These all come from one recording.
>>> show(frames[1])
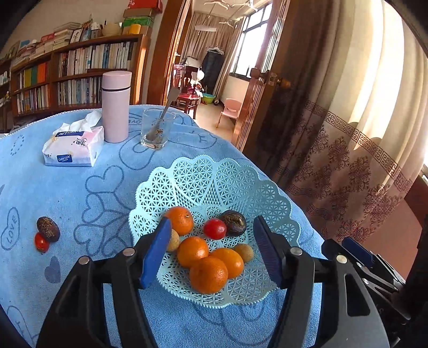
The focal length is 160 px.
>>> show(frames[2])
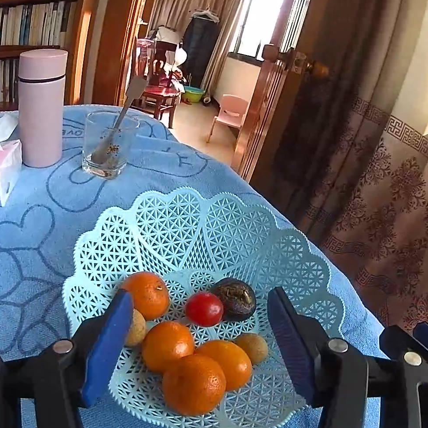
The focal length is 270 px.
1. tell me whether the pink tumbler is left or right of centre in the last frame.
left
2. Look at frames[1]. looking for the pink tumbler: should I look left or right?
left
